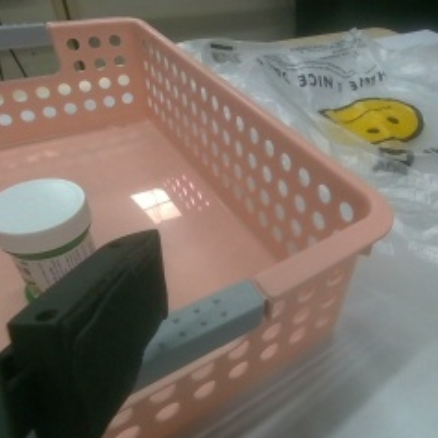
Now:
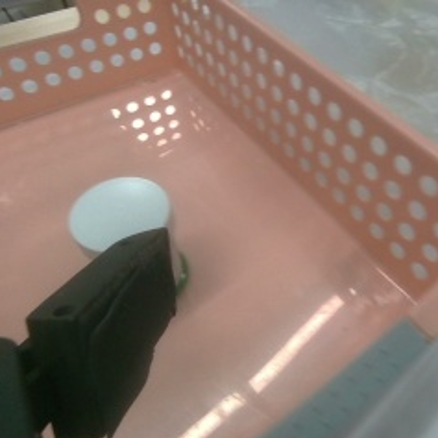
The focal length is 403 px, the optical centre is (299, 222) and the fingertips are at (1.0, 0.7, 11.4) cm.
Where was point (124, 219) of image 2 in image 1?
[34, 212]
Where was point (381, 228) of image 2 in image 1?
[280, 230]
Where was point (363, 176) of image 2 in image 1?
[275, 192]
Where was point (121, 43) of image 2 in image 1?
[95, 90]
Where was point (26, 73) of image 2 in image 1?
[3, 107]
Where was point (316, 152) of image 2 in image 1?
[245, 177]
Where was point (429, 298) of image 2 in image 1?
[278, 266]
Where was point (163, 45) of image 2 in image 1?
[135, 96]
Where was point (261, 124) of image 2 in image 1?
[205, 159]
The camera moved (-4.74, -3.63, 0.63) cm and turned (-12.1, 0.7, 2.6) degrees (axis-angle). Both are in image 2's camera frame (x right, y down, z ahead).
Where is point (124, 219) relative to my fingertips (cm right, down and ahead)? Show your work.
Same point in image 1: (34, 212)
Lens distortion: small
With the camera's turn undone = (34, 212) rotated by (12.1, -0.7, -2.6) degrees = (18, 137)
Disparity in x = 18 - 124 = -106 px
Pixels from centre = 18 - 299 = -281 px
Depth = (focal length * move right - pixels from centre * move ahead) / disparity = (403 * (-4.74) - (-281) * 0.63) / (-106) = (-1910.22 - (-177.03)) / (-106) = -1733.19 / (-106) = 16.4 cm
Right of the camera = (x - centre x) * depth / focal length = (124 - 299) * 16.4 / 403 = -7.1 cm
Down from the camera = (y - centre y) * depth / focal length = (219 - 222) * 16.4 / 403 = -0.1 cm
Offset = (right, down, depth) - fingertips = (-7.1, -0.1, 16.4) - (1.0, 0.7, 11.4) = (-8.1, -0.8, 5.0) cm
Between the fingers? no
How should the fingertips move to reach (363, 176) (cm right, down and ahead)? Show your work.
Same point in image 1: (275, 192)
Lens distortion: small
With the camera's turn undone = (275, 192) rotated by (12.1, -0.7, -2.6) degrees = (266, 105)
Disparity in x = 266 - 363 = -97 px
Pixels from centre = 266 - 299 = -33 px
Depth = (focal length * move right - pixels from centre * move ahead) / disparity = (403 * (-4.74) - (-33) * 0.63) / (-97) = (-1910.22 - (-20.79)) / (-97) = -1889.43 / (-97) = 19.5 cm
Right of the camera = (x - centre x) * depth / focal length = (363 - 299) * 19.5 / 403 = 3.1 cm
Down from the camera = (y - centre y) * depth / focal length = (176 - 222) * 19.5 / 403 = -2.2 cm
Offset = (right, down, depth) - fingertips = (3.1, -2.2, 19.5) - (1.0, 0.7, 11.4) = (2.1, -2.9, 8.1) cm
Between the fingers? no
